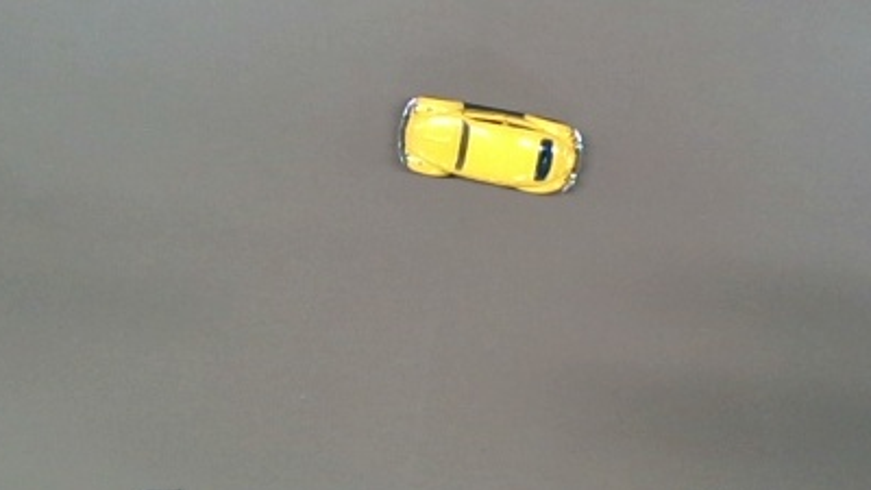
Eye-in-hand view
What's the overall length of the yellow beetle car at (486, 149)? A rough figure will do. It comes to about 112 mm.
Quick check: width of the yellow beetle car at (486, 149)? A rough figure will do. Around 43 mm, I'd say.
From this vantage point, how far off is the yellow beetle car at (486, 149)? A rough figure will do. About 502 mm from the camera.
